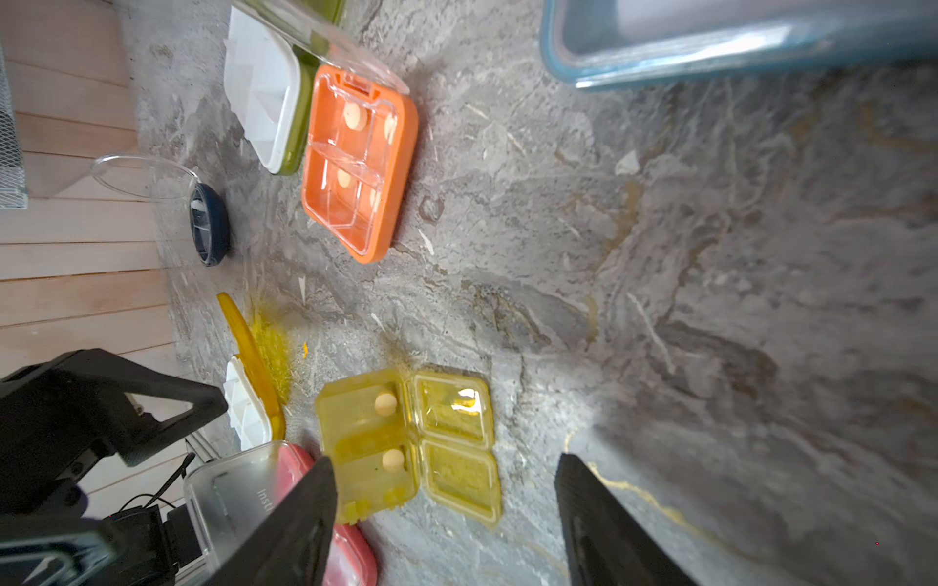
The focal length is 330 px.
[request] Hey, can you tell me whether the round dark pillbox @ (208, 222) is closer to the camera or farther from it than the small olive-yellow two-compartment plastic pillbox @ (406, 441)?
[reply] farther
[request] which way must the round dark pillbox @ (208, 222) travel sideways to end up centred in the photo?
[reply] right
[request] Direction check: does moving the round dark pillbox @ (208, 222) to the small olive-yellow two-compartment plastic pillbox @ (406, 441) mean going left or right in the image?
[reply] right
